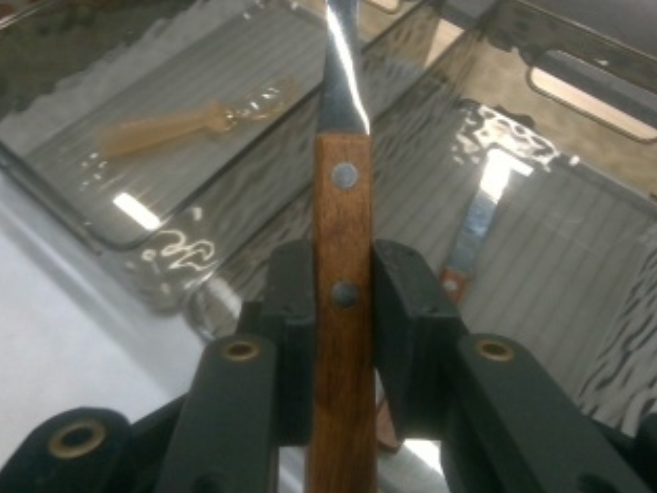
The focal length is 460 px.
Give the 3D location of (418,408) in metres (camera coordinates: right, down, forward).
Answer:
(0.014, 0.025, 0.073)

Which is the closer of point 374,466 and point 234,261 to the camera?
point 374,466

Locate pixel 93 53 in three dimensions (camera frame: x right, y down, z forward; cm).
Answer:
(-14.6, -12.0, 27.3)

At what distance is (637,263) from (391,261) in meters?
0.254

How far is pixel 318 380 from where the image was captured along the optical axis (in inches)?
3.36

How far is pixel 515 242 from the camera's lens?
27.6 centimetres

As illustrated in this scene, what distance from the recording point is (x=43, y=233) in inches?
9.81

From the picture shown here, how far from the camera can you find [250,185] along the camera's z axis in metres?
0.217

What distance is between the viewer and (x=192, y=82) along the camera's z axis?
0.317m

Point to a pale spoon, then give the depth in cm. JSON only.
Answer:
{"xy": [183, 120], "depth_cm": 28.6}

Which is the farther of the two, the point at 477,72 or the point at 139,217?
the point at 477,72

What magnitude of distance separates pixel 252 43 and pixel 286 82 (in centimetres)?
5.0

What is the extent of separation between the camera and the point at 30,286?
234 millimetres

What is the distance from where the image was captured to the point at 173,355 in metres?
0.224

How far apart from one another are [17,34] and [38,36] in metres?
0.012

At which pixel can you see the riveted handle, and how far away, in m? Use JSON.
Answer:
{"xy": [341, 225], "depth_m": 0.087}

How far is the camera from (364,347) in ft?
0.286

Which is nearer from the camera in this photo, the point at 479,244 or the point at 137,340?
the point at 137,340

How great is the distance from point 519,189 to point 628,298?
0.283 feet
